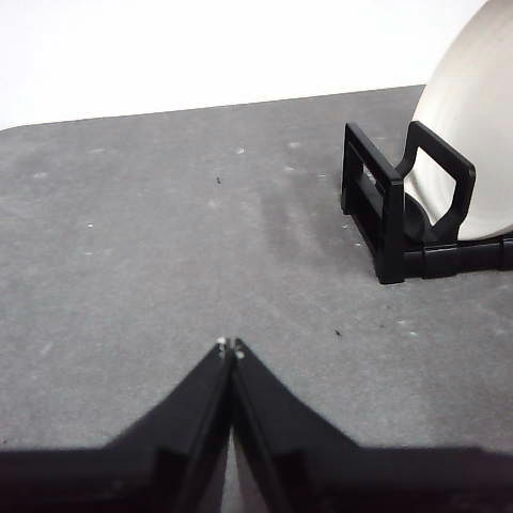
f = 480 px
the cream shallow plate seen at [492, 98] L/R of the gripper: right
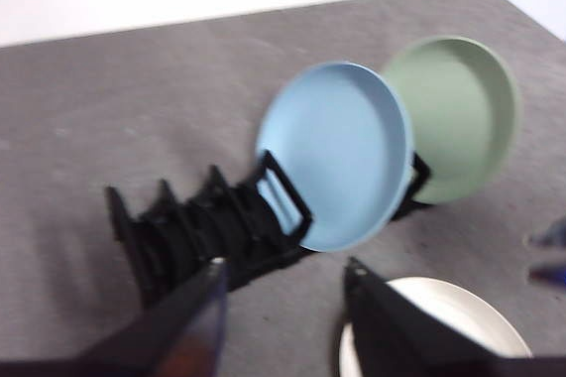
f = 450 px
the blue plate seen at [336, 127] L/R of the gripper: right
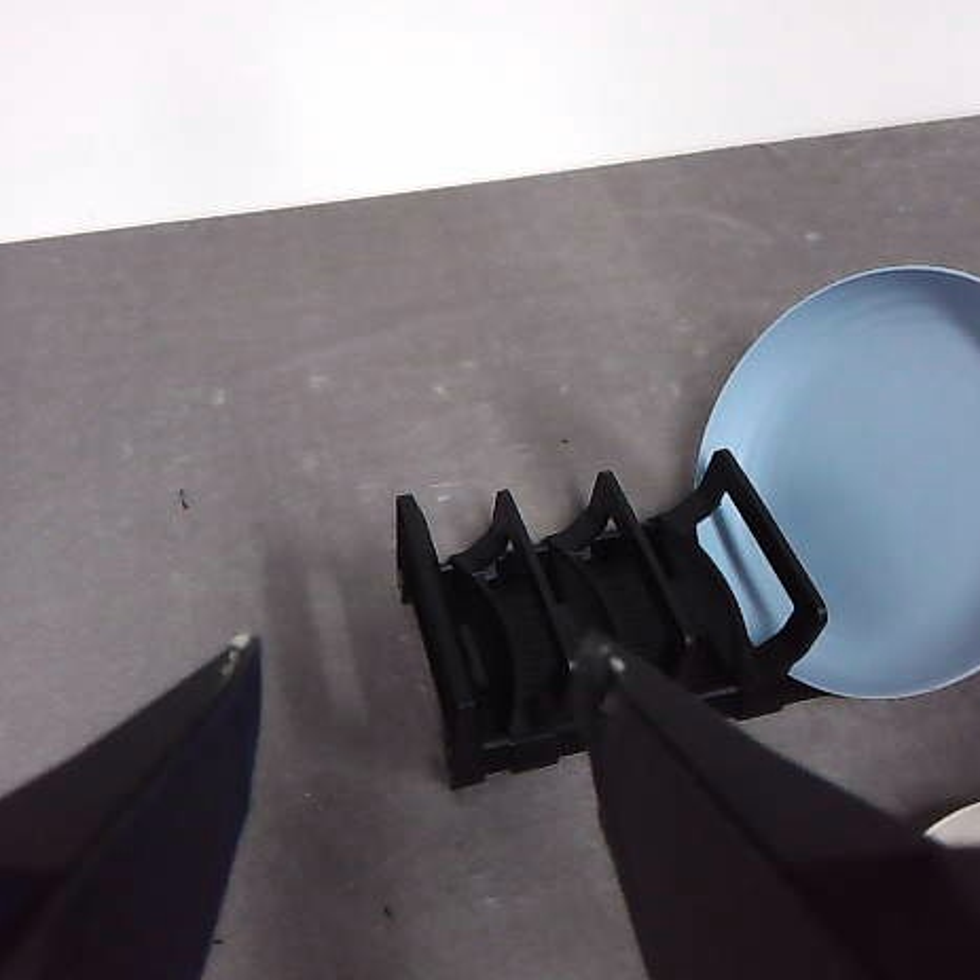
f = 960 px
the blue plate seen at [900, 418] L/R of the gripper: right
